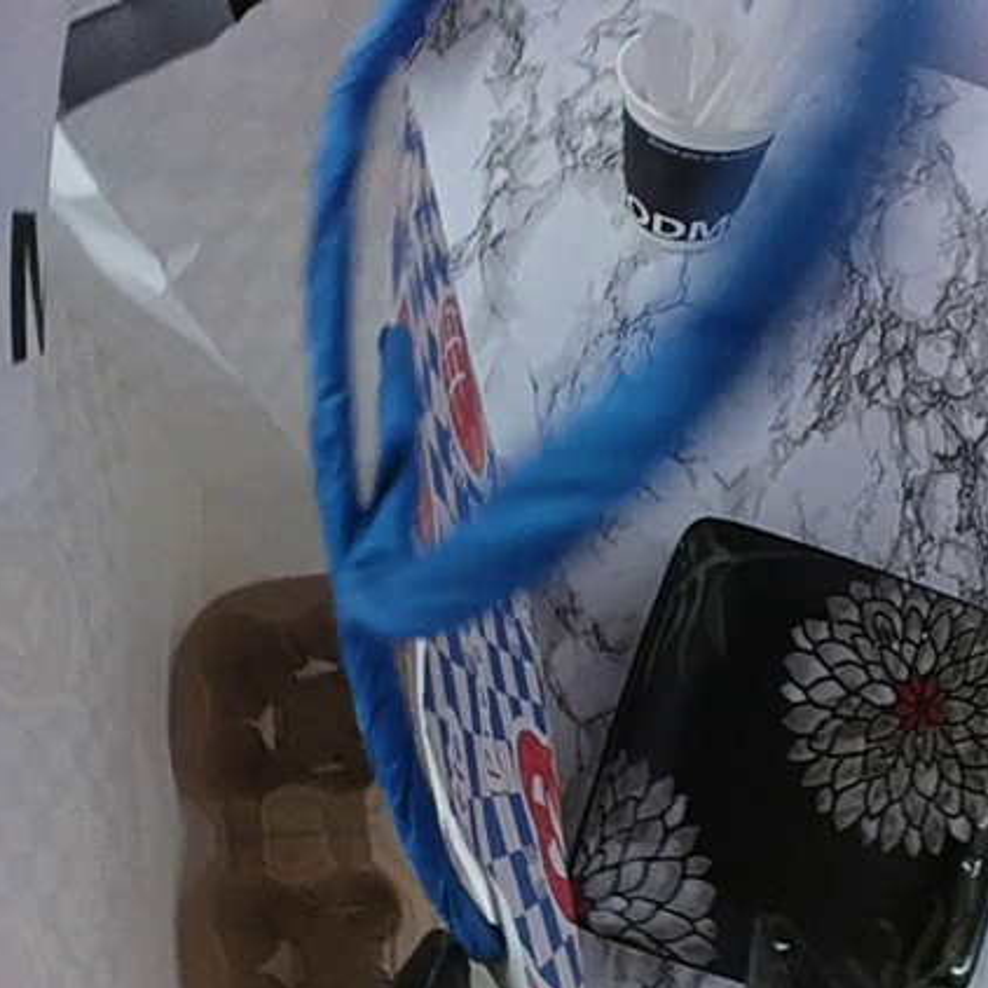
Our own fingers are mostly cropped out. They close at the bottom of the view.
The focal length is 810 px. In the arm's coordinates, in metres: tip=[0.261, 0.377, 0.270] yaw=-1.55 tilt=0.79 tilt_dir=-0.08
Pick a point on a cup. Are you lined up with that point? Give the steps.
Cup: pixel (689, 174)
Going straight down, the gripper lands at: (546, 864)
Offset right in the picture ≈ 0.065 m
Offset up in the picture ≈ 0.316 m
Picture right, in the arm's axes = (cos(yaw), sin(yaw)) = (cos(-1.55), sin(-1.55)) = (0.021, -1.000)
Picture up, in the arm's axes = (-sin(yaw), cos(yaw)) = (1.000, 0.021)
Move = offset right × picture right + offset up × picture up = 0.065 × (0.021, -1.000) + 0.316 × (1.000, 0.021) = (0.317, -0.058) m
Target = tip + move = (0.261, 0.377) + (0.317, -0.058) = (0.578, 0.319) m
Length of the move = √(0.317² + (-0.058)²) = 0.322 m
Lined up (within 0.02 m)? 0.322 ≥ 0.02, so no
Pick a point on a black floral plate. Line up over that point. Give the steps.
Black floral plate: pixel (818, 750)
Going straight down, the gripper lands at: (546, 864)
Offset right in the picture ≈ 0.122 m
Offset up in the picture ≈ 0.047 m
Picture right, in the arm's axes = (cos(yaw), sin(yaw)) = (cos(-1.55), sin(-1.55)) = (0.021, -1.000)
Picture up, in the arm's axes = (-sin(yaw), cos(yaw)) = (1.000, 0.021)
Move = offset right × picture right + offset up × picture up = 0.122 × (0.021, -1.000) + 0.047 × (1.000, 0.021) = (0.050, -0.121) m
Target = tip + move = (0.261, 0.377) + (0.050, -0.121) = (0.311, 0.256) m
Length of the move = √(0.050² + (-0.121)²) = 0.131 m
Lined up before moving (within 0.02 m)? 0.131 ≥ 0.02, so no
